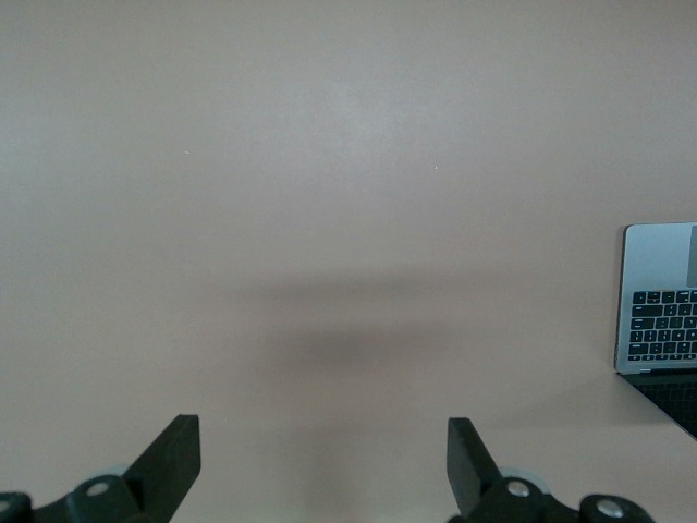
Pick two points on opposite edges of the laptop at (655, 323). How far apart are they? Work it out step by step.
Actual size ≈ 23.2 cm
Opposite edges: (655, 223), (655, 403)
Size in the image = 403 − 223 = 180 px
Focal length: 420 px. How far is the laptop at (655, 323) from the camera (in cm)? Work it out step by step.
Depth = focal length × actual size ÷ size in the image = 420 × 23.2 ÷ 180 = 54.1 cm
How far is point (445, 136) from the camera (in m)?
0.541
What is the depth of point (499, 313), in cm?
58.3
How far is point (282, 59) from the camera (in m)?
0.528
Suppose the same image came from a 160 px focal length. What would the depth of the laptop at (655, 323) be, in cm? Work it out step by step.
Depth = focal length × actual size ÷ size in the image = 160 × 23.2 ÷ 180 = 20.6 cm
